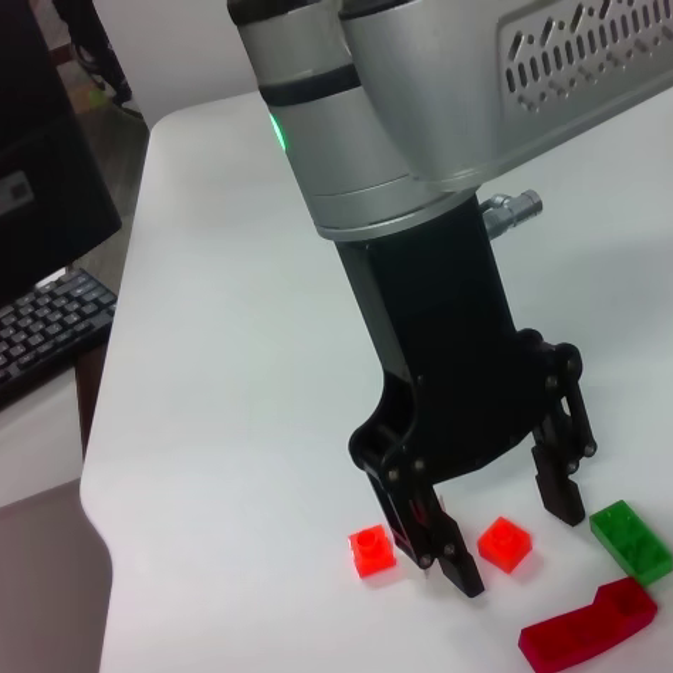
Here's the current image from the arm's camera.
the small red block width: 1.9 centimetres.
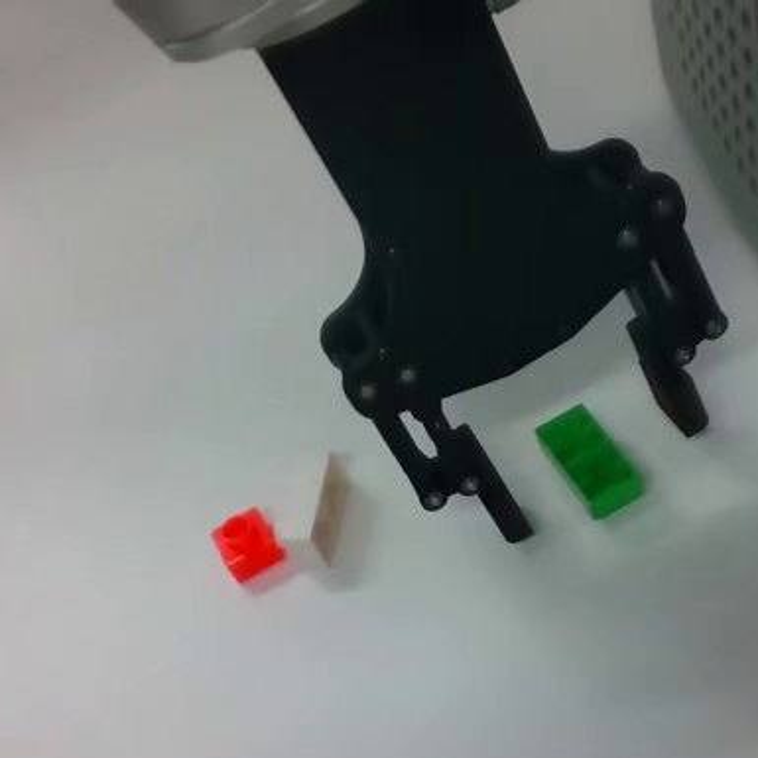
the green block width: 1.6 centimetres.
